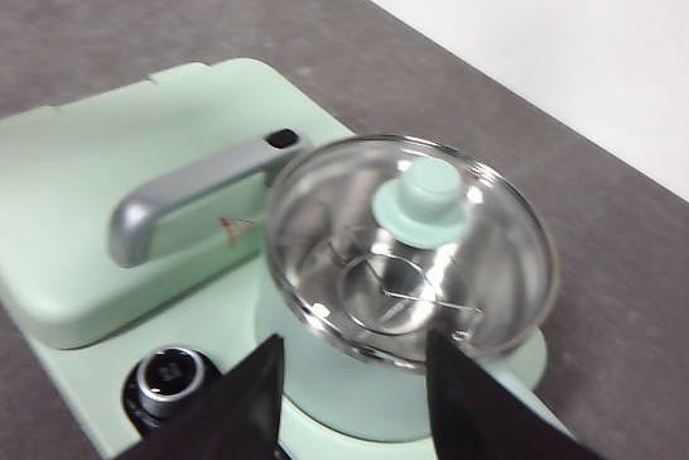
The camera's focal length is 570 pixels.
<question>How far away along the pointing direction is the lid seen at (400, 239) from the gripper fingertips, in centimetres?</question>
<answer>roughly 15.2 centimetres</answer>
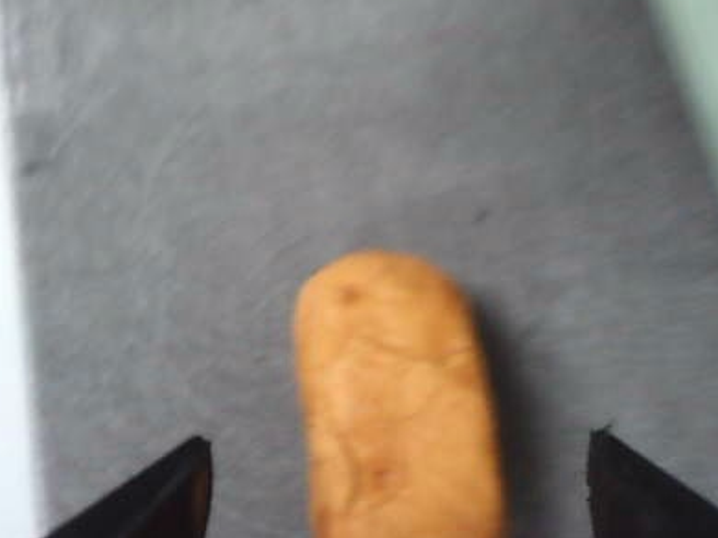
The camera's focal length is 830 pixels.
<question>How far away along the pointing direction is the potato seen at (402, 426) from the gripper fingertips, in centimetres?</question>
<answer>roughly 6.6 centimetres</answer>
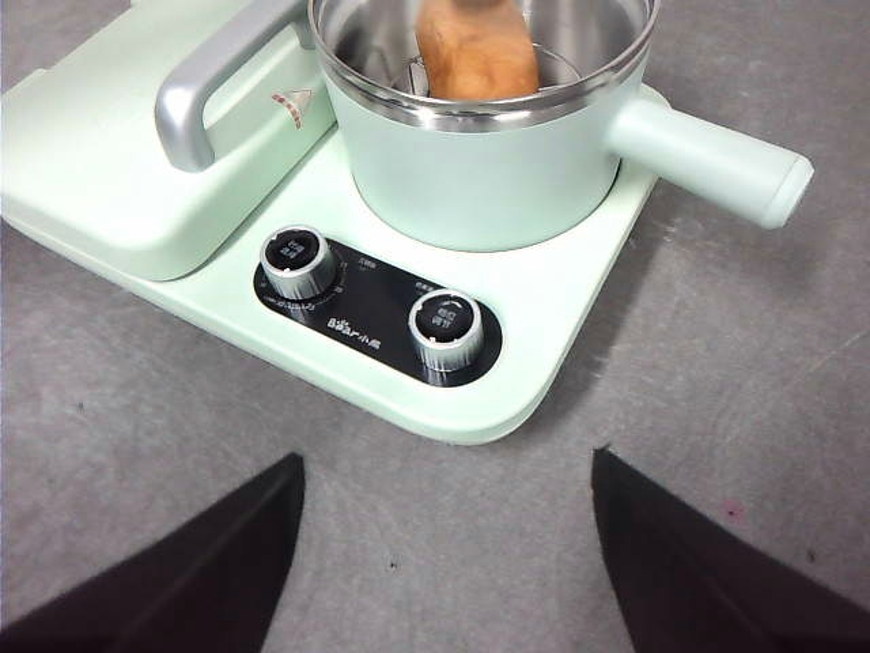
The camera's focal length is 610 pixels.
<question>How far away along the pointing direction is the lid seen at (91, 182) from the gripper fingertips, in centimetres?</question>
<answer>roughly 21.8 centimetres</answer>
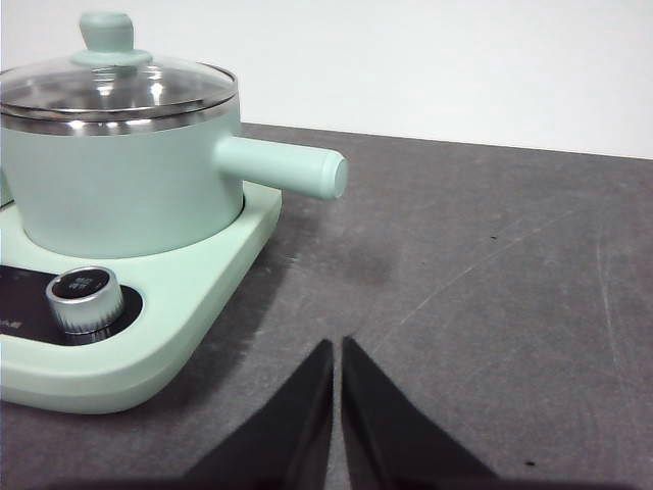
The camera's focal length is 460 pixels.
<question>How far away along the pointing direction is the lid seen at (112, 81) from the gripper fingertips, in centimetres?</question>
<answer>roughly 18.6 centimetres</answer>
